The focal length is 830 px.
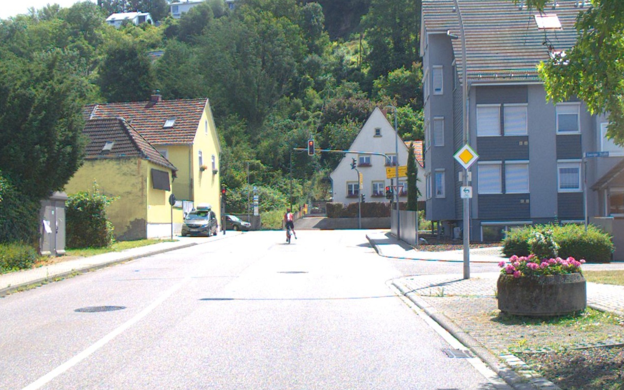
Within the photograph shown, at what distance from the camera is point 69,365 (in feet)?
28.1

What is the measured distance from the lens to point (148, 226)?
1899 inches

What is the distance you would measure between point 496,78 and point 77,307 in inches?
1139

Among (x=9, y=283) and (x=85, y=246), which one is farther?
(x=85, y=246)

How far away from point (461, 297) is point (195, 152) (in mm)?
47065

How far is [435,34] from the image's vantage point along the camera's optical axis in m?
43.7

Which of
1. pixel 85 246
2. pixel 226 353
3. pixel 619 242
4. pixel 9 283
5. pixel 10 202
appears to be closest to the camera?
pixel 226 353

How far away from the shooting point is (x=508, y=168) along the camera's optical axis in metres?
39.6

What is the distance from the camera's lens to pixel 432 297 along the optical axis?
48.7ft

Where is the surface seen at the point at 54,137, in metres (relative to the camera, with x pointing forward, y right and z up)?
(25.38, -7.83, 1.66)

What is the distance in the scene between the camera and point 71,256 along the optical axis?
30111 mm

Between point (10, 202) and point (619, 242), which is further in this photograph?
point (619, 242)

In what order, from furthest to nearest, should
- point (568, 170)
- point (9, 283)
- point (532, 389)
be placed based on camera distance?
1. point (568, 170)
2. point (9, 283)
3. point (532, 389)

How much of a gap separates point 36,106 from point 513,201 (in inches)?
915

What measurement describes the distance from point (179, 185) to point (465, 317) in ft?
161

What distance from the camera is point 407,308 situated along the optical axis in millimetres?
13303

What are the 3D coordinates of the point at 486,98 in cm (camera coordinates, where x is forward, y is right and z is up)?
(3974, 839, 441)

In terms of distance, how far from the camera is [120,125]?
51.3 metres

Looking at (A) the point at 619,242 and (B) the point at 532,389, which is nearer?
(B) the point at 532,389

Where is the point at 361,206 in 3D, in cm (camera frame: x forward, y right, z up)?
(7879, 470, -104)

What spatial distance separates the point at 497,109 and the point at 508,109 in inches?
20.8

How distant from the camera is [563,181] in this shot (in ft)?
130

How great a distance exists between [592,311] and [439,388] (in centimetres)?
463
